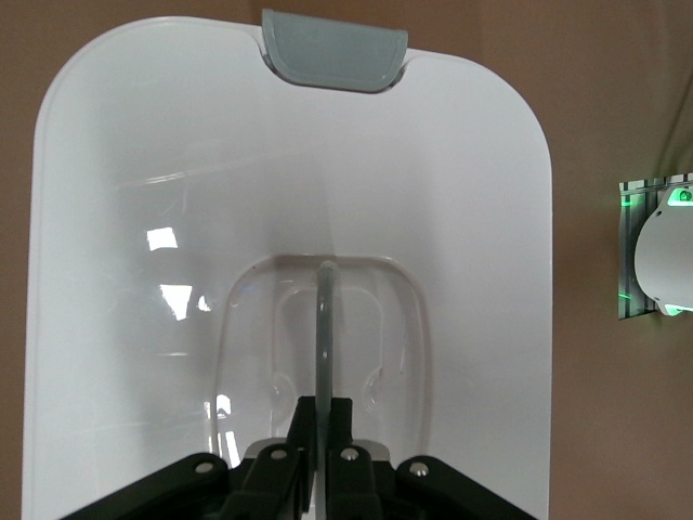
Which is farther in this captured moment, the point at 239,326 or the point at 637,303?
the point at 637,303

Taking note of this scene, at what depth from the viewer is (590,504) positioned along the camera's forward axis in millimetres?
620

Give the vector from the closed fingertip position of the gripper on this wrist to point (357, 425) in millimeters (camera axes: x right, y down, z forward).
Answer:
(14, 15, 37)

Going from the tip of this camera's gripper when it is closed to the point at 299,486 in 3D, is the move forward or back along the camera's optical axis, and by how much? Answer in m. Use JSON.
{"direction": "back", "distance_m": 0.044}

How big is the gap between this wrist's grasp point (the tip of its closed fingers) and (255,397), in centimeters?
4.4

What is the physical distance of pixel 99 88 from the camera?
17.2 centimetres

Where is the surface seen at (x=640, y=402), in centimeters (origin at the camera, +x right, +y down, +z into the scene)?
(44.0, 20.9, 63.0)

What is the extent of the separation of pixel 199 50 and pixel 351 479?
0.177m

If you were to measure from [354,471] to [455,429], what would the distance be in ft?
0.387

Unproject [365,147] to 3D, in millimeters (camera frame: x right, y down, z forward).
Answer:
(7, -56, 201)

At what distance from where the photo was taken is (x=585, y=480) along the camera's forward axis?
61.0cm

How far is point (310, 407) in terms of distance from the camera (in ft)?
0.494

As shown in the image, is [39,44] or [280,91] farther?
[39,44]

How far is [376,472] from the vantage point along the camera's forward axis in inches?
4.47

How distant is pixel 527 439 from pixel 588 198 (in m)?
0.441

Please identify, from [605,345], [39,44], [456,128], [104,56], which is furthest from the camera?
[605,345]

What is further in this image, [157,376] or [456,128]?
[456,128]

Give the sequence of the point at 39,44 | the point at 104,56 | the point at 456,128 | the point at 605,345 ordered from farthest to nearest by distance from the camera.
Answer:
the point at 605,345 > the point at 39,44 > the point at 456,128 > the point at 104,56

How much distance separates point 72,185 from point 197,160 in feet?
0.169

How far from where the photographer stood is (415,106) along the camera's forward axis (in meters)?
0.202

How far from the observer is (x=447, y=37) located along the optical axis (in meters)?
0.454

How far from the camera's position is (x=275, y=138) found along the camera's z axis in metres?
0.194

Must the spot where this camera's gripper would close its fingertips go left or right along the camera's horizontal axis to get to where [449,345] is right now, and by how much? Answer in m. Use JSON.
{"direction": "right", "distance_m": 0.061}

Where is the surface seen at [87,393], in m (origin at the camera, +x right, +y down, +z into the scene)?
(-0.109, 0.053, 0.172)

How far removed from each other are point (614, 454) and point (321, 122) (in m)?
0.690

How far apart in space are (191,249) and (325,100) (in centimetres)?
9.3

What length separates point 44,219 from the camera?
16.9 centimetres
